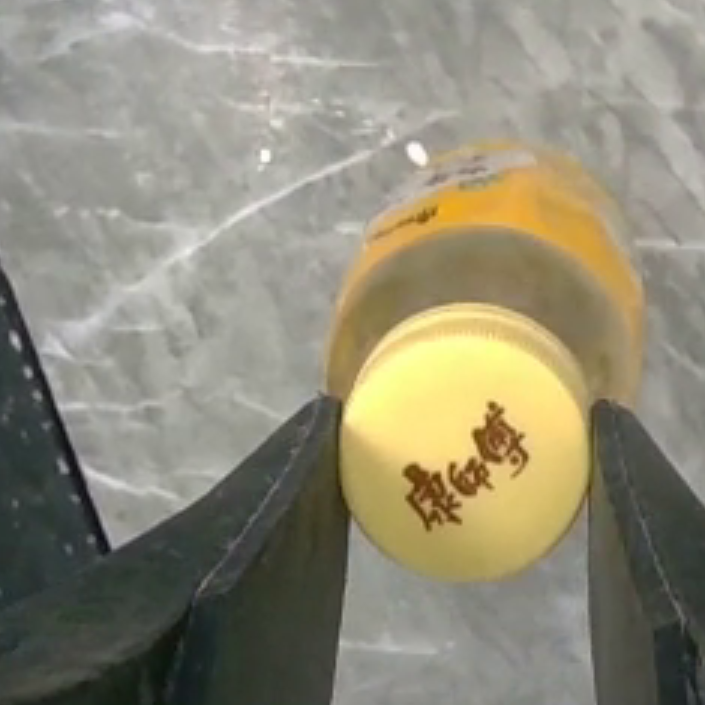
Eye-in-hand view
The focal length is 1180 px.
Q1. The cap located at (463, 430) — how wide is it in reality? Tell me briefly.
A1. The span of the cap located at (463, 430) from edge to edge is 2.8 cm.

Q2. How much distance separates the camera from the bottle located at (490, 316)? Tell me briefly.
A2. Relative to the camera, the bottle located at (490, 316) sits at a depth of 14.1 cm.

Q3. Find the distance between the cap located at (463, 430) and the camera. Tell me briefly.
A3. Seen from the camera, the cap located at (463, 430) lies at a depth of 13.4 cm.

